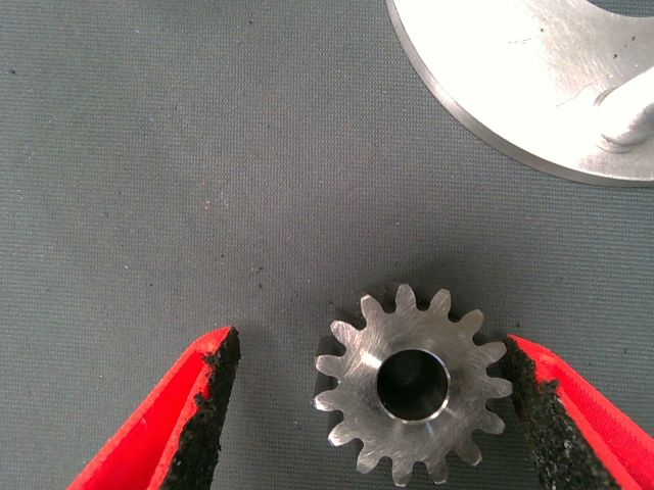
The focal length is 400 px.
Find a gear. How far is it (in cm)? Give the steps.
Position in the image: (407, 413)
Edge pixels: (338, 382), (511, 390)
Apparent size = √((511 - 338)² + (390 - 382)²) = 173 px
True size ≈ 3.5 cm
Distance = focal length × true size / apparent size = 400 × 3.5 / 173 = 8.1 cm
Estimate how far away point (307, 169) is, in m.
0.109
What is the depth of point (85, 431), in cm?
10.6
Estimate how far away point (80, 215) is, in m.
0.109
